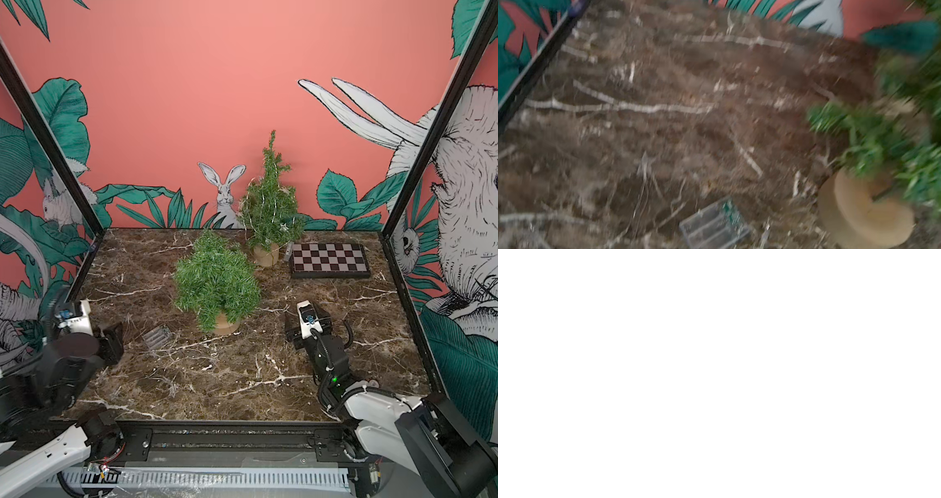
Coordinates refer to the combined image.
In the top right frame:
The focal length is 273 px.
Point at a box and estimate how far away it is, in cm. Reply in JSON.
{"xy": [715, 230], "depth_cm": 35.1}
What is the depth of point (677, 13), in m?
0.582
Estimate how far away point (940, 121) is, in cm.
19.9
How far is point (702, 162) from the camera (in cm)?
40.1
